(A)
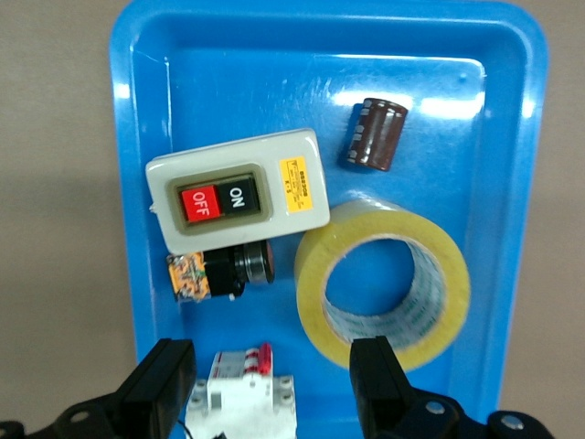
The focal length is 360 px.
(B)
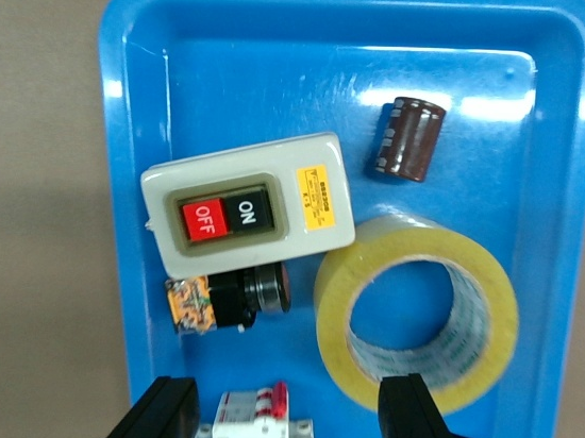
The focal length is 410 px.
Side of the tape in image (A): right.
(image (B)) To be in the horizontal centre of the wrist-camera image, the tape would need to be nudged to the left.
